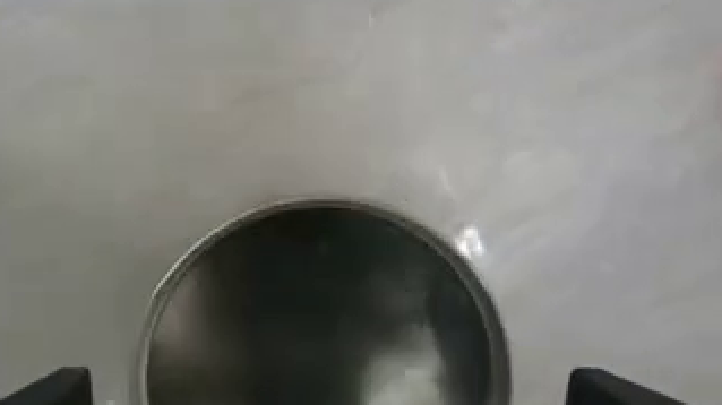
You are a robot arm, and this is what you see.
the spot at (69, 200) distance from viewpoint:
210 mm
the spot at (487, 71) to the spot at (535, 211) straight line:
44 mm
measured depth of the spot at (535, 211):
229 mm
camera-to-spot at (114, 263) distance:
212 mm
